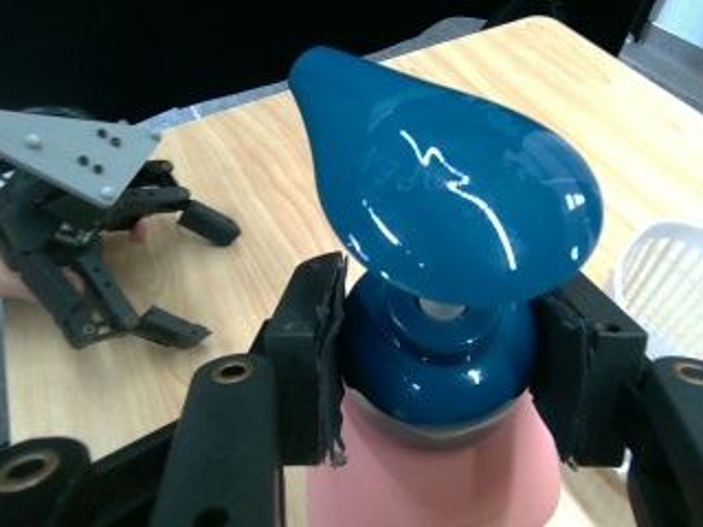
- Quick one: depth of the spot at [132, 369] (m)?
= 0.315
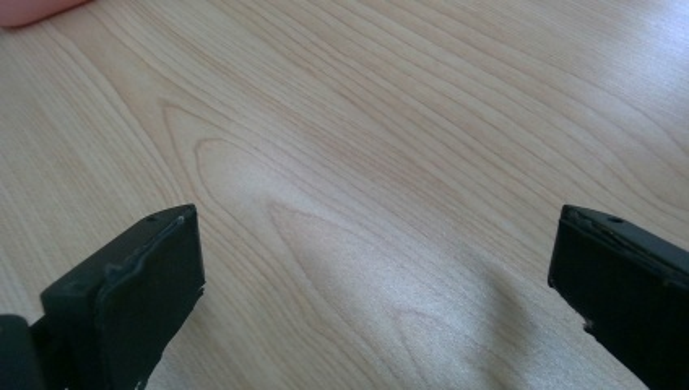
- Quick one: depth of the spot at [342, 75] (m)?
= 0.158
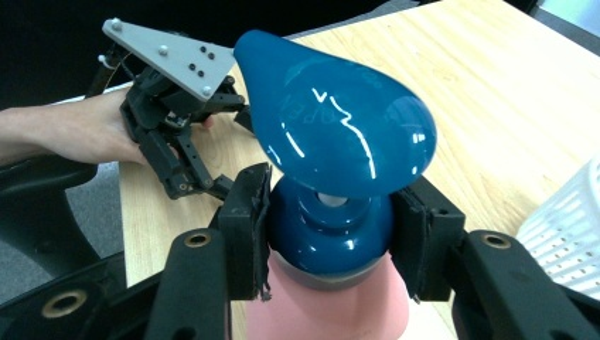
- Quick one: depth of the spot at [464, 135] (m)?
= 0.329
